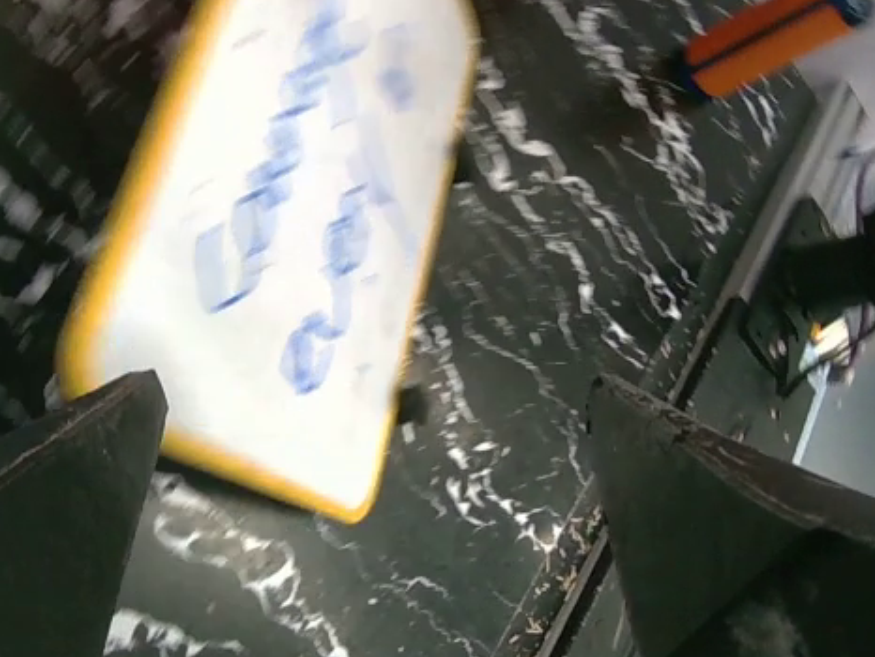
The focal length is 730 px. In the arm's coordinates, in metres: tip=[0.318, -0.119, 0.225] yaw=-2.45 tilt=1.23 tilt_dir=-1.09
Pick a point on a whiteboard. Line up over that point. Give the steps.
Whiteboard: pixel (260, 271)
Where the gripper would land: (204, 441)
Error right in the image ≈ 0.015 m
Error up in the image ≈ 0.060 m
Image right, in the arm's axes = (cos(yaw), sin(yaw)) = (cos(-2.45), sin(-2.45)) = (-0.770, -0.638)
Image up, in the arm's axes = (-sin(yaw), cos(yaw)) = (0.638, -0.770)
Move = error right × image right + error up × image up = 0.015 × (-0.770, -0.638) + 0.060 × (0.638, -0.770) = (0.027, -0.056) m
Target = tip + move = (0.318, -0.119) + (0.027, -0.056) = (0.345, -0.175) m
Distance to move = √(0.027² + (-0.056)²) = 0.062 m
Lined up to begin with (within 0.02 m)? 0.062 ≥ 0.02, so no
